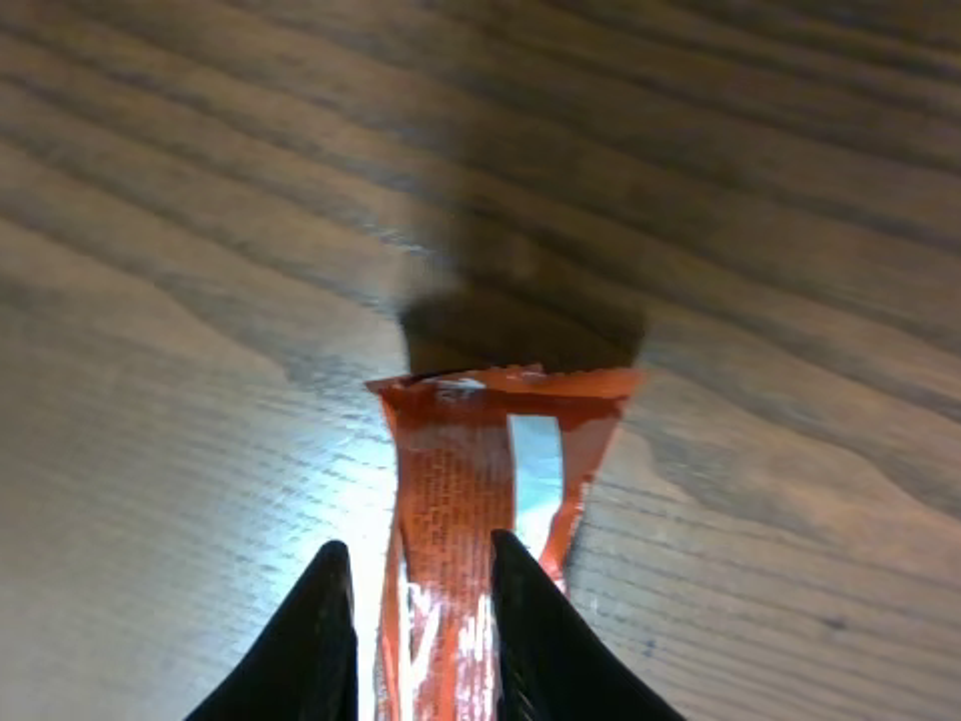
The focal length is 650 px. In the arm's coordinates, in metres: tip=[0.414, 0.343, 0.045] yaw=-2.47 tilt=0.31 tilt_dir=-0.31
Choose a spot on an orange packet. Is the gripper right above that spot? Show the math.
Orange packet: pixel (469, 461)
Going straight down, the gripper lands at: (424, 535)
Error right in the picture ≈ 0.008 m
Error up in the picture ≈ 0.014 m
Picture right, in the arm's axes = (cos(yaw), sin(yaw)) = (cos(-2.47), sin(-2.47)) = (-0.783, -0.622)
Picture up, in the arm's axes = (-sin(yaw), cos(yaw)) = (0.622, -0.783)
Move = error right × picture right + error up × picture up = 0.008 × (-0.783, -0.622) + 0.014 × (0.622, -0.783) = (0.002, -0.016) m
Goal = tip + move = (0.414, 0.343) + (0.002, -0.016) = (0.416, 0.327) m
Distance to move = √(0.002² + (-0.016)²) = 0.016 m
Lined up (within 0.02 m)? 0.016 < 0.02, so yes
